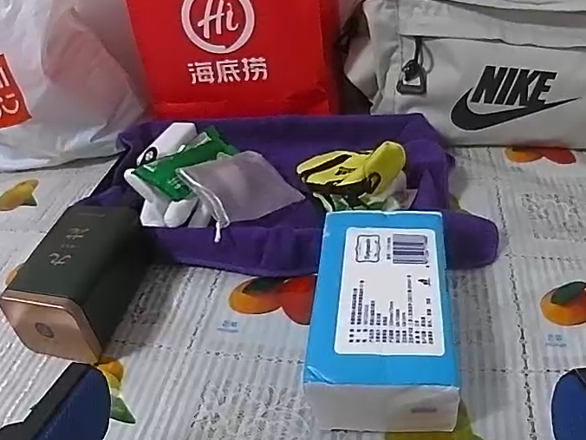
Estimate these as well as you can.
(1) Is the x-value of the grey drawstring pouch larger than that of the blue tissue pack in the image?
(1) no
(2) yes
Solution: 1
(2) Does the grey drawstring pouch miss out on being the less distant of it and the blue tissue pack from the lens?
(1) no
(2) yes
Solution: 2
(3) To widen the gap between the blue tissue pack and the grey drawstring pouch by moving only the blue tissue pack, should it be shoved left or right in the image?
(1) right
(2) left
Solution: 1
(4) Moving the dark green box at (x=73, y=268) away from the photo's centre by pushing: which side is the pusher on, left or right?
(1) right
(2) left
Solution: 1
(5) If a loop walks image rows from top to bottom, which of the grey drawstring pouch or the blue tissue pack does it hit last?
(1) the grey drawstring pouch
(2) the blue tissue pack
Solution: 2
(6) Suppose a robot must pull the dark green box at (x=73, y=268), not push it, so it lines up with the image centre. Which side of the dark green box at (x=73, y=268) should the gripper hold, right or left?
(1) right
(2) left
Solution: 1
